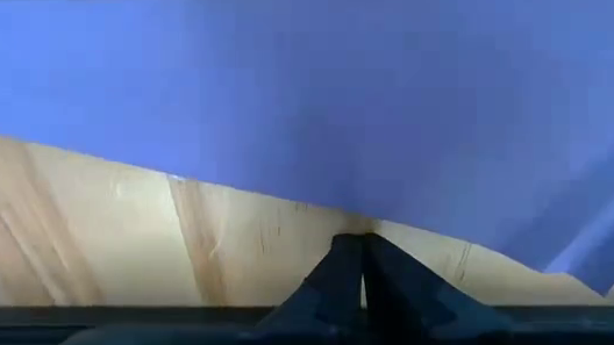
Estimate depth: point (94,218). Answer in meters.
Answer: 0.11 m
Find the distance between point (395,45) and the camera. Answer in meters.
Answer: 0.08 m
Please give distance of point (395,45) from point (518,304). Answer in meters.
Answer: 0.10 m
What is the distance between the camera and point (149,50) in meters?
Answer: 0.09 m
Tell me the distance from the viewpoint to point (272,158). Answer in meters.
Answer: 0.10 m
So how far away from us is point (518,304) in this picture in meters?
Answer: 0.12 m
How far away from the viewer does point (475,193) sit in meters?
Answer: 0.10 m
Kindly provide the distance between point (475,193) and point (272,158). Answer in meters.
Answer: 0.05 m
